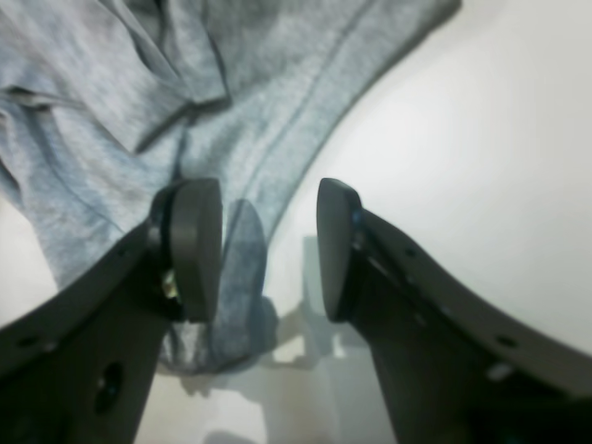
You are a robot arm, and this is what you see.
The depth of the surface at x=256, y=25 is 6.3 in.
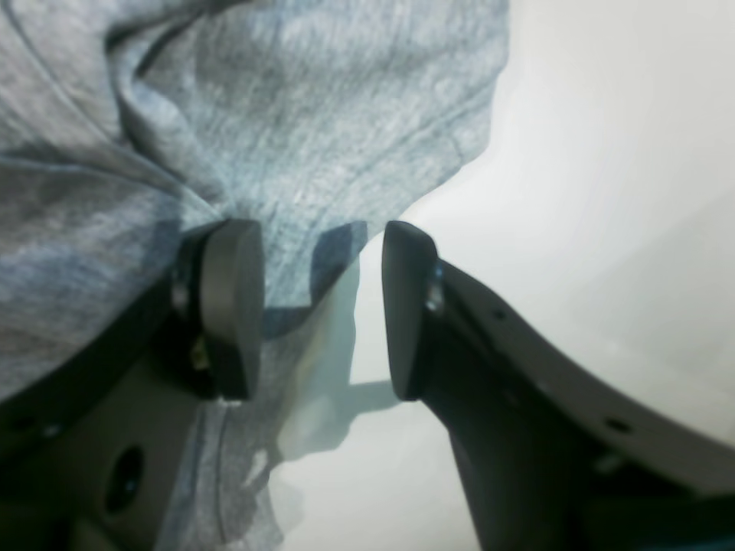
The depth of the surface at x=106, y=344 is 2.7 in.
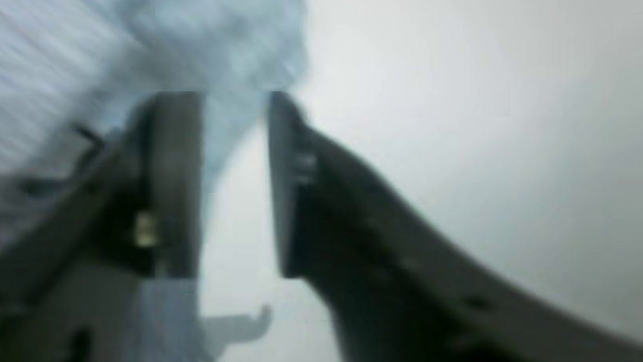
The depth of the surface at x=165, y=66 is 6.5 in.
